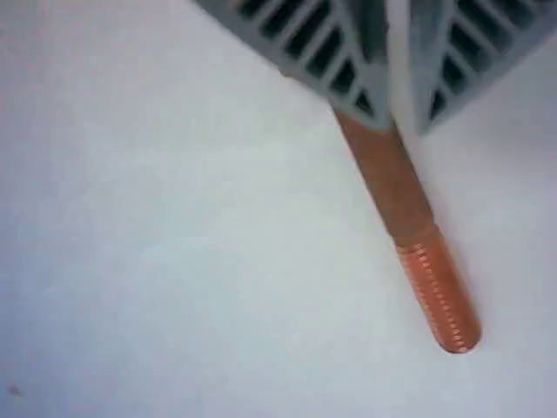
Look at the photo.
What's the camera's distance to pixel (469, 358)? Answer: Roughly 0.160 m.
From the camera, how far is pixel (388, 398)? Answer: Roughly 0.157 m.
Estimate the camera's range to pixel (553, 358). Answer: Roughly 0.160 m.
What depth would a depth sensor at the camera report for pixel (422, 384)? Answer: Roughly 0.156 m.
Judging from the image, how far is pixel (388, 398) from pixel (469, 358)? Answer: Roughly 0.037 m.
